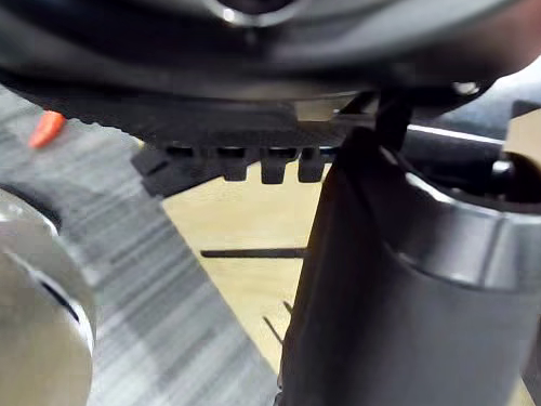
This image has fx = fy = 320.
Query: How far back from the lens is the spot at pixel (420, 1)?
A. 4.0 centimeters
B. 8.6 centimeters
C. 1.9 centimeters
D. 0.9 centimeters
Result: A. 4.0 centimeters
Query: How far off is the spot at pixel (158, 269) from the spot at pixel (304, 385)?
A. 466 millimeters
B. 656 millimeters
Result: B. 656 millimeters
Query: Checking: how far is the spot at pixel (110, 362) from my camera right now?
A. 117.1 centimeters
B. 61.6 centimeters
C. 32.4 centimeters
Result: B. 61.6 centimeters
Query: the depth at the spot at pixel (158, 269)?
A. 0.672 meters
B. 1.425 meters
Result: A. 0.672 meters
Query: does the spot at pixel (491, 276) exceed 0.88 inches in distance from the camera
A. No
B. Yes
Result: B. Yes
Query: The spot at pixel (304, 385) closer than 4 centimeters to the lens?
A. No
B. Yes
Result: A. No
